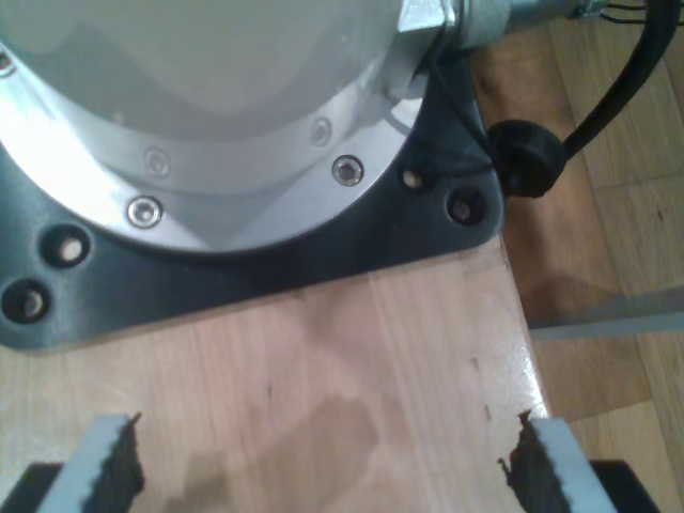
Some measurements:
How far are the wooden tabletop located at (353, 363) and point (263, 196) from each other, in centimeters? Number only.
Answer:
5.4
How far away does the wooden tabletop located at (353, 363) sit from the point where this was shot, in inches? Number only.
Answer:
7.3
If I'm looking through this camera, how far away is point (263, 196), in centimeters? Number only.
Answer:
17.2
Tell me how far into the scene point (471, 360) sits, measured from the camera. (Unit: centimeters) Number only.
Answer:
19.1
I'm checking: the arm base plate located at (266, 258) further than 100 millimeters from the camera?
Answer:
Yes
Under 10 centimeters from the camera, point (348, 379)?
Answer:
No
